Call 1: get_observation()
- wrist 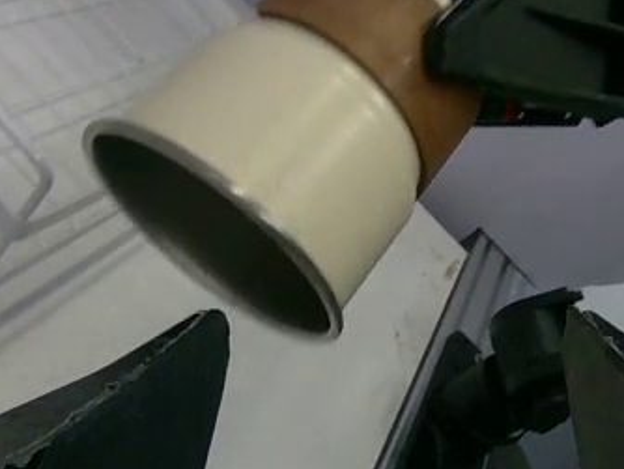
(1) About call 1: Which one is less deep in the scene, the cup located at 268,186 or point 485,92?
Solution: The nearer one is the cup located at 268,186.
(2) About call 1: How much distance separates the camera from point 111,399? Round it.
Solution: It's 10cm away.
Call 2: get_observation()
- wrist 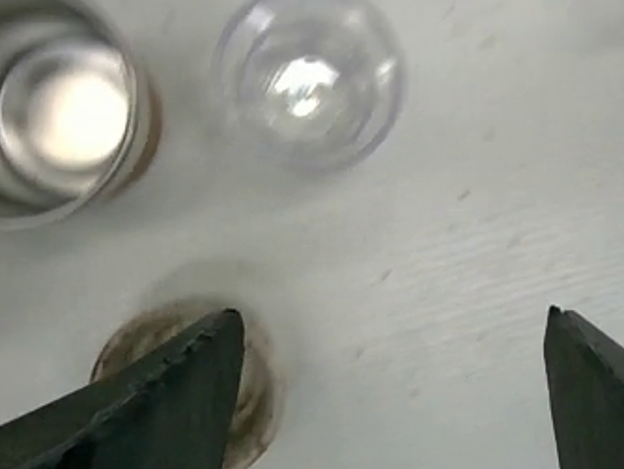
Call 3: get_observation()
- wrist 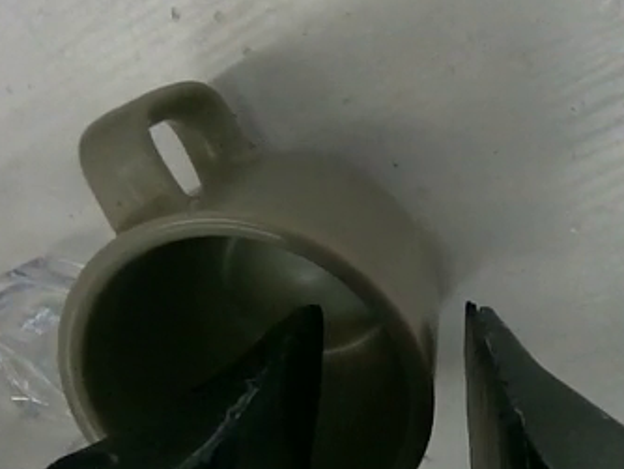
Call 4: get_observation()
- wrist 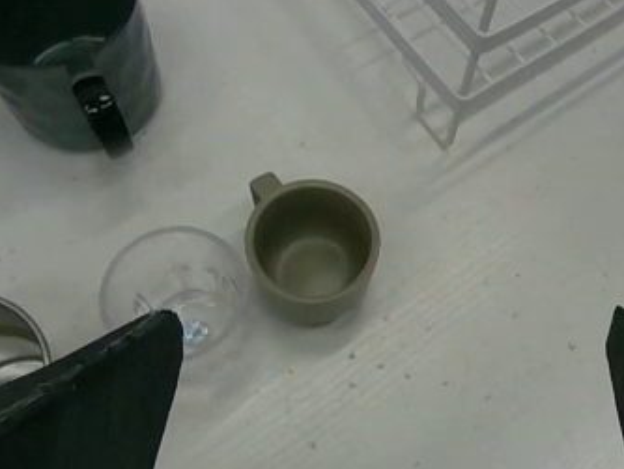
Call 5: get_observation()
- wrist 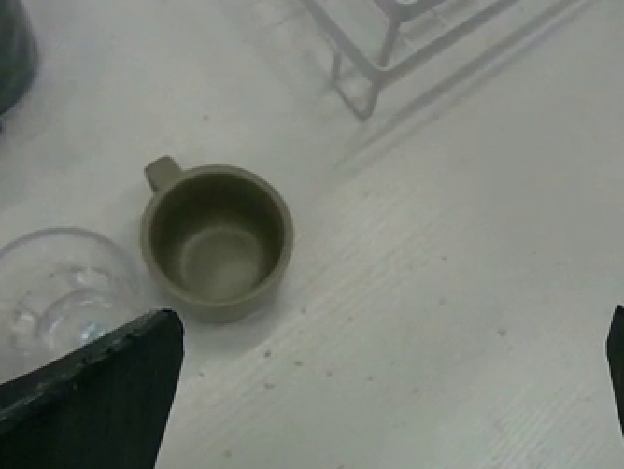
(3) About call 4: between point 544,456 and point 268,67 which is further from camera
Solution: That would be point 268,67.
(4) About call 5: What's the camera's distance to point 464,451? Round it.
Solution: I'd estimate 36cm.
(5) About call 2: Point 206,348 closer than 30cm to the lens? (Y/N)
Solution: Y
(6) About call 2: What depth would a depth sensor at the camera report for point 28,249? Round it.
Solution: Roughly 31cm from the viewpoint.
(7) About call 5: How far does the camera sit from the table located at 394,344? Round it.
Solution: It's roughly 37cm from the lens.
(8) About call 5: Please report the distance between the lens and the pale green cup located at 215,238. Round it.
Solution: That's 38cm.
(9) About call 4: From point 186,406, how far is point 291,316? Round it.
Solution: I'd say 7cm.
